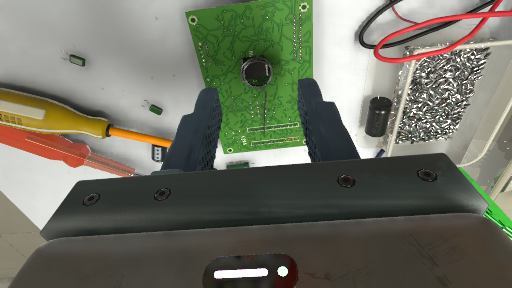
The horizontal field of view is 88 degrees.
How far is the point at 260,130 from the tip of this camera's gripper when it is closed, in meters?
0.072

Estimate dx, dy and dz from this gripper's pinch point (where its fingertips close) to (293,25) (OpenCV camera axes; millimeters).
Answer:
(24, -53, 20)

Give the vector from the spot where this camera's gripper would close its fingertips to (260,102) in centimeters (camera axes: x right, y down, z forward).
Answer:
(0.2, -0.6, 5.6)

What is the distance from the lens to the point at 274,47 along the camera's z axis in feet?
0.625

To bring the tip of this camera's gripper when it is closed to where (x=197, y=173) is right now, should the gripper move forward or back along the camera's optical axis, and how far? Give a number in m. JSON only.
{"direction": "back", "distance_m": 0.082}

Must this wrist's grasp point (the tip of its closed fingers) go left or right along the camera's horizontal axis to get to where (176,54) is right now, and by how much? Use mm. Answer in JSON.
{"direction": "left", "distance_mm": 63}

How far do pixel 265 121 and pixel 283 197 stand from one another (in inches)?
6.43

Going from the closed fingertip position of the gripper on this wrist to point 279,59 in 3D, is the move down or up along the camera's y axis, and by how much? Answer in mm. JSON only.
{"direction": "up", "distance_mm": 34}

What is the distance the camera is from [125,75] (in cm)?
21.7

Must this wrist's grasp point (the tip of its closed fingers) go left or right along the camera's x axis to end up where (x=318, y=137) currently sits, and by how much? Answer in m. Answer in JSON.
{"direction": "right", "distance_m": 0.024}

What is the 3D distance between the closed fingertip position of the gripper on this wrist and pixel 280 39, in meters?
0.054

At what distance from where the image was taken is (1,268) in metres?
1.926

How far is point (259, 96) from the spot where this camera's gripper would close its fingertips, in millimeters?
54

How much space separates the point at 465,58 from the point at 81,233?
257mm

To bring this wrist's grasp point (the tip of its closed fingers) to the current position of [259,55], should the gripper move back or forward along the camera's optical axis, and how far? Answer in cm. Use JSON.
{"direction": "forward", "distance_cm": 3.2}

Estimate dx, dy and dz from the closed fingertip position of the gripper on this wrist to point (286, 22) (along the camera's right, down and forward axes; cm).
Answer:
(1.9, -5.4, 1.9)

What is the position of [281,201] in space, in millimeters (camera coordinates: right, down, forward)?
(7, 15, 68)

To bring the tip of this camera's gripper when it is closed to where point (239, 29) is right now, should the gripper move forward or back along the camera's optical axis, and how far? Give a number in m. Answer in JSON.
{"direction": "forward", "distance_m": 0.021}

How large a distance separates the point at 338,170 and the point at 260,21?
0.140m

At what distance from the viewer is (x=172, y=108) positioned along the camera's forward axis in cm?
23.6
